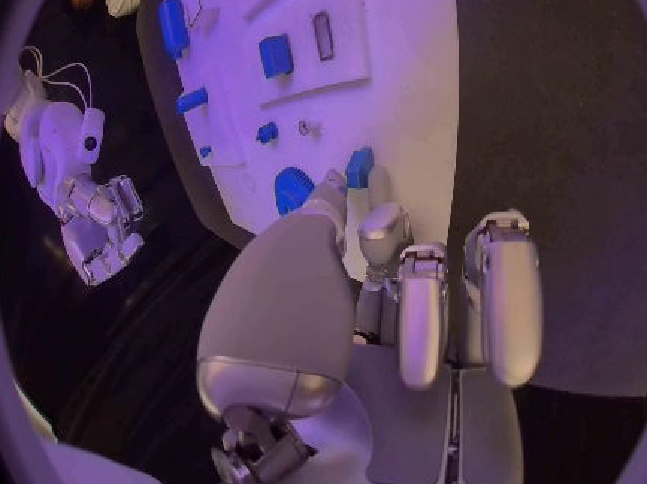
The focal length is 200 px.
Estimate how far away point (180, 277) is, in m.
0.759
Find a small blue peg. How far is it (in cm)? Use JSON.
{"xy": [359, 169], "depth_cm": 13.2}
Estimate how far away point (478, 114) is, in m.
0.096
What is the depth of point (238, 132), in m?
0.218
